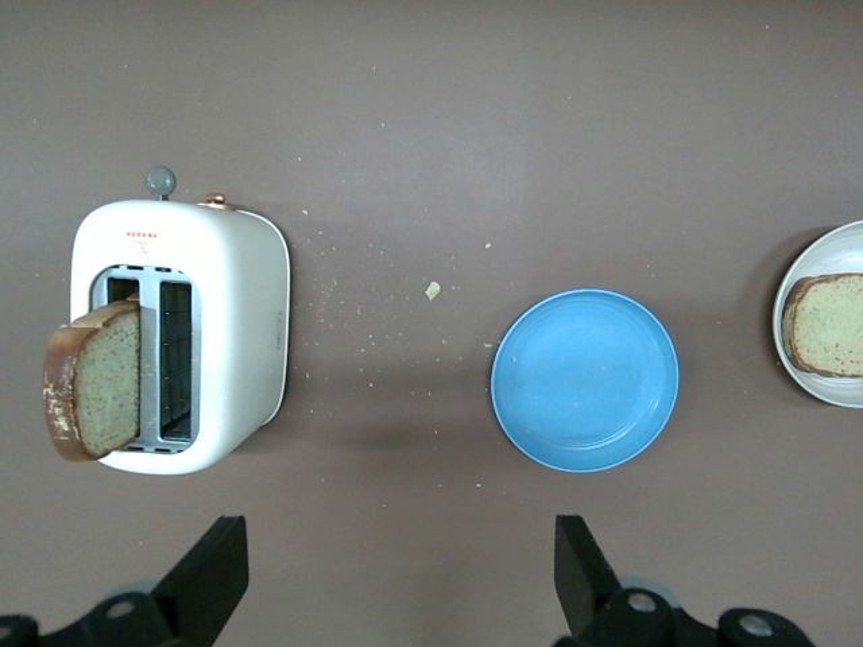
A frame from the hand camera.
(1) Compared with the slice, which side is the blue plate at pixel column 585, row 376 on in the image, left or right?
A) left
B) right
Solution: B
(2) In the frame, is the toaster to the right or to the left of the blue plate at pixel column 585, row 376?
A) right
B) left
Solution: B
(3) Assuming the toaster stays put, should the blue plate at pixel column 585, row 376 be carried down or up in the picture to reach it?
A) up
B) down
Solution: A
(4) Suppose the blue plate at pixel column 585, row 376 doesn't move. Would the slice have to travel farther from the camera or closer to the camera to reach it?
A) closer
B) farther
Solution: B
